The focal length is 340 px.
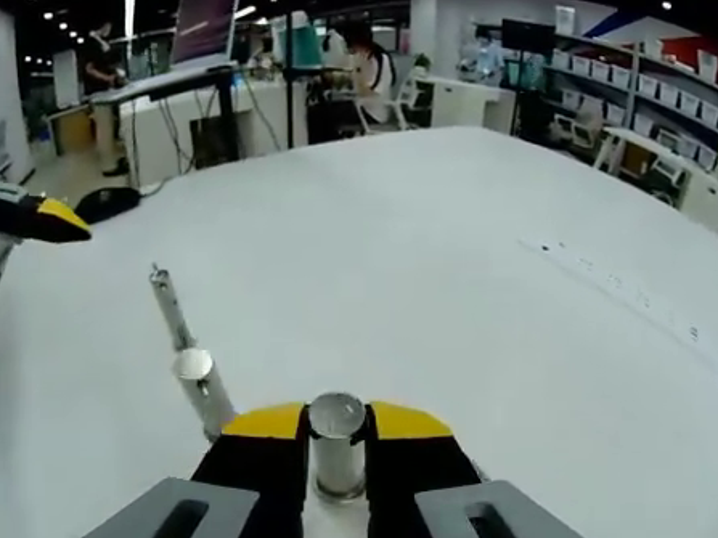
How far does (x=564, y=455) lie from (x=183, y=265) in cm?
35.2

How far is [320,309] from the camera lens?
26.5 centimetres

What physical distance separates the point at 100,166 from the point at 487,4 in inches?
247.27

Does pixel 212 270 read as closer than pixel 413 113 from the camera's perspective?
Yes

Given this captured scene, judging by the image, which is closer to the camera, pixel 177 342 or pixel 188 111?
pixel 177 342

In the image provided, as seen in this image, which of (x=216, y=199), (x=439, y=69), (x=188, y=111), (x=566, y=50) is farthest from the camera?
(x=439, y=69)

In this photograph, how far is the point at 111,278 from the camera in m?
0.27

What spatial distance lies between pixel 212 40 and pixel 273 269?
1.866 feet

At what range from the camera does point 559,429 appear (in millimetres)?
175

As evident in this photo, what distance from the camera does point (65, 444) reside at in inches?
5.20

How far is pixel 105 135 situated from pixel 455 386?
12.421ft

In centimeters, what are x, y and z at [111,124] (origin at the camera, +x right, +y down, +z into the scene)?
(-245.5, -144.3, 251.6)

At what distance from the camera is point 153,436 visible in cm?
15.7

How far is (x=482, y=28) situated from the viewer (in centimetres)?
396.2

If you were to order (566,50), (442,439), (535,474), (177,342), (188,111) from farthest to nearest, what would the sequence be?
(566,50)
(188,111)
(177,342)
(535,474)
(442,439)

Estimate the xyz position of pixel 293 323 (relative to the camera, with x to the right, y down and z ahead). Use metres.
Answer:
(-0.049, 0.041, 0.249)

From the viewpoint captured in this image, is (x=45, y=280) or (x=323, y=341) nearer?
(x=323, y=341)

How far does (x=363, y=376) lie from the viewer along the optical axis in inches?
8.40

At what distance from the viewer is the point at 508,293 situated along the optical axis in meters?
0.29

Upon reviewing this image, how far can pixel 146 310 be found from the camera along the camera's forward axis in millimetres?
244

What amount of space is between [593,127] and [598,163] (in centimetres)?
186.8

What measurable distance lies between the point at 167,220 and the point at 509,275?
1.308 feet

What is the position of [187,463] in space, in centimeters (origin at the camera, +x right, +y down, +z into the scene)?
(-9.2, 11.0, 14.9)
